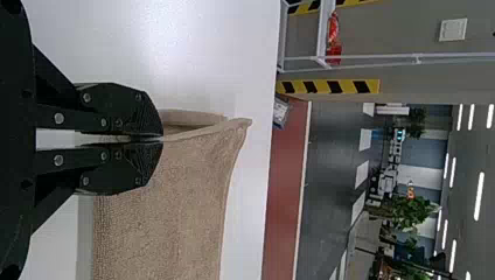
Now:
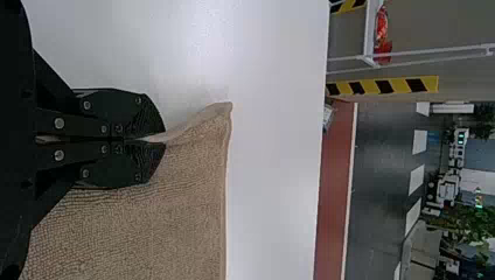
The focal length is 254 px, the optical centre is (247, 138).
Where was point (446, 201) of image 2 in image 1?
[385, 193]
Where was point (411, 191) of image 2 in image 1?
[357, 185]
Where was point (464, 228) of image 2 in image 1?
[398, 216]
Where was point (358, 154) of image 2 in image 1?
[312, 150]
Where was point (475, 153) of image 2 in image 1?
[410, 150]
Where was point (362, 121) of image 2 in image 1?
[315, 119]
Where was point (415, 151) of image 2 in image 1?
[361, 147]
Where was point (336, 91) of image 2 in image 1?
[292, 89]
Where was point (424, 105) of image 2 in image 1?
[369, 106]
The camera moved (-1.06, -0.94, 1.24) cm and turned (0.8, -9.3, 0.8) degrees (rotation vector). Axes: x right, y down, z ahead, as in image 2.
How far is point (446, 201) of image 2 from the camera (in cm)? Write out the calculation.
Match in image 1: (385, 193)
Lens distortion: small
Without the rotation = (385, 193) rotated by (-0.8, 9.3, -0.8) degrees = (446, 201)
Shift in x = 446 - 446 = 0 px, too small to triangulate
Depth by eye ≈ 748.9 cm
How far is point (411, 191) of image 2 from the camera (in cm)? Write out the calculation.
Match in image 1: (357, 185)
Lens distortion: small
Without the rotation = (357, 185) rotated by (-0.8, 9.3, -0.8) degrees = (411, 191)
Shift in x = 411 - 411 = 0 px, too small to triangulate
Depth by eye ≈ 565.5 cm
